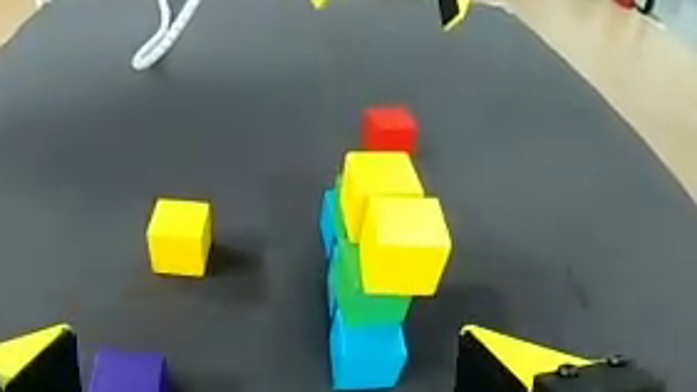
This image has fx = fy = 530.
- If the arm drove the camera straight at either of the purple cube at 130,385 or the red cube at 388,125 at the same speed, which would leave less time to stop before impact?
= the purple cube
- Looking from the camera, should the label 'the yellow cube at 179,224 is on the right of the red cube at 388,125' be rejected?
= yes
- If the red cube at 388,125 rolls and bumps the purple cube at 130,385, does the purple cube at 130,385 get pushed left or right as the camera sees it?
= left
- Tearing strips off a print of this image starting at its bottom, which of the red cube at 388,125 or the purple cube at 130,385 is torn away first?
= the purple cube
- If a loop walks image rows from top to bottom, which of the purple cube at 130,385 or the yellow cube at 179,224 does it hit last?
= the purple cube
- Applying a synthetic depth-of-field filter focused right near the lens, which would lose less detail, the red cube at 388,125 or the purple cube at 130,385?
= the purple cube
